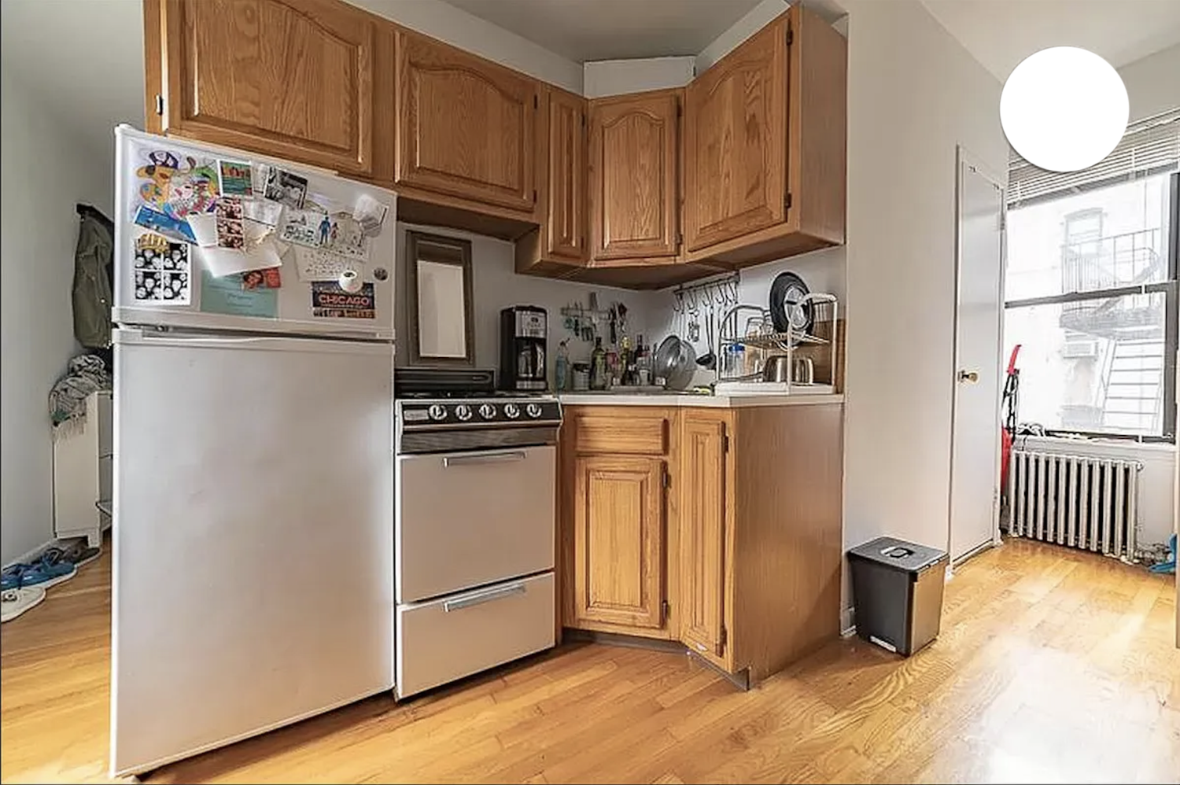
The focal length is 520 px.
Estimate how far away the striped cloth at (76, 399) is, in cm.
154.8
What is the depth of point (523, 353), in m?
2.332
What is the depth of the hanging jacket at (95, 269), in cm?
142.7
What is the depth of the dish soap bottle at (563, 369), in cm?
254.3
